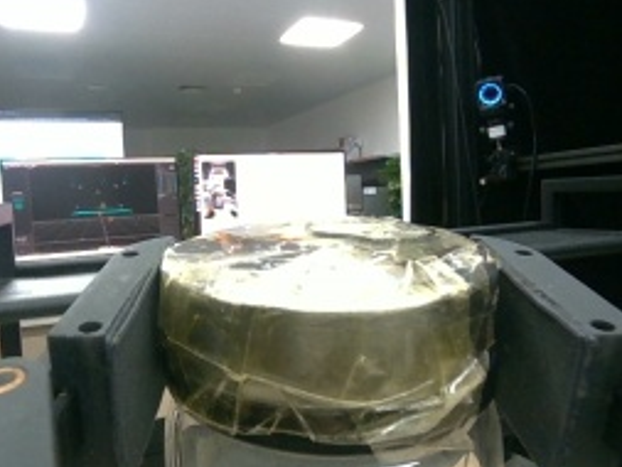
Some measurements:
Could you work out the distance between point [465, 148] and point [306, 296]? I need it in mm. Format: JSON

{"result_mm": 1318}

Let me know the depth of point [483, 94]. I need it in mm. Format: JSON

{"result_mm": 1277}

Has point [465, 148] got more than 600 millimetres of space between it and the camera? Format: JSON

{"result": true}

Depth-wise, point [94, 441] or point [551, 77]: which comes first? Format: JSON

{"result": "point [94, 441]"}

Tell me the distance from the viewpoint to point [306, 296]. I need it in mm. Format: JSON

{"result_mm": 75}

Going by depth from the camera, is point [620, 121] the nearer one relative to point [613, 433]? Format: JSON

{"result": false}

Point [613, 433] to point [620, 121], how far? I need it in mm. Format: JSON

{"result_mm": 1196}

